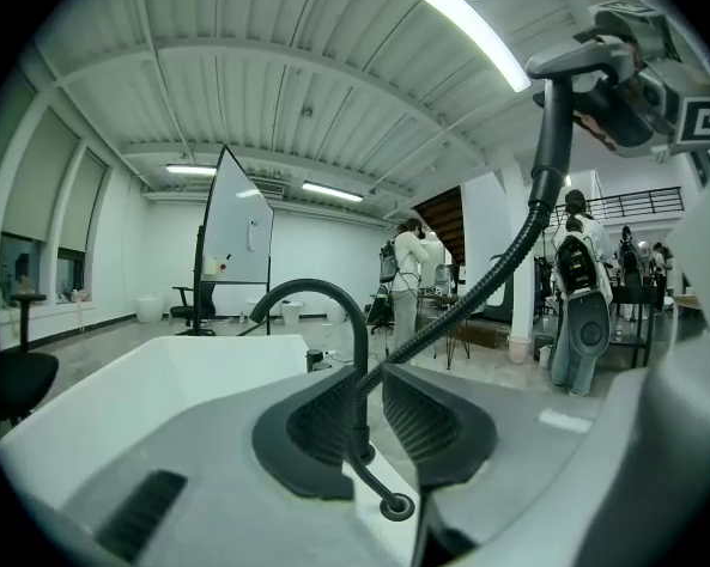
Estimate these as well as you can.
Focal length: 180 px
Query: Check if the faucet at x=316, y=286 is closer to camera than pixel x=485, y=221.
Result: Yes.
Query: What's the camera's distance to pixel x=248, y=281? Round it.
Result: 5 feet.
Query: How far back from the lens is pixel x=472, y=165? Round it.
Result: 7 feet.
